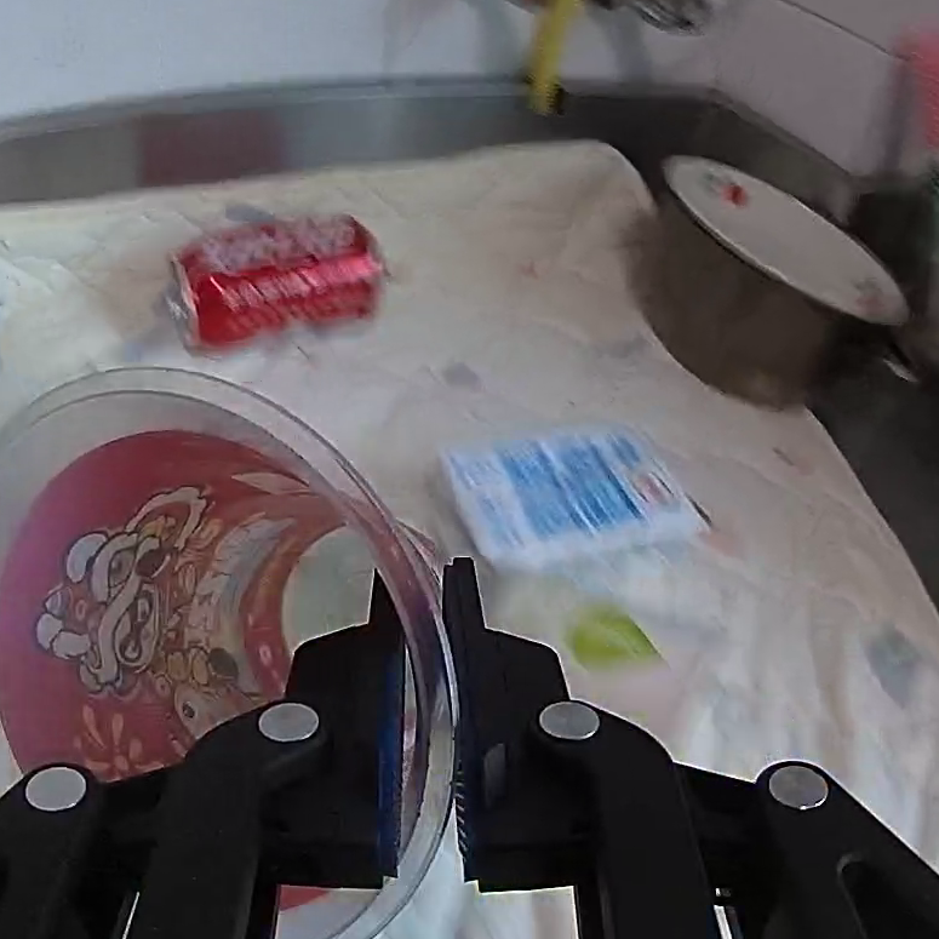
Q: If the picture stays fixed, which way must the frame move to put the quilted cloth at 720,696 in the centre, left or right?
A: right
Q: After a pan to centre the quilted cloth at 720,696 that stops halfway, on which side of centre does the quilted cloth at 720,696 remain, left or right?
A: right
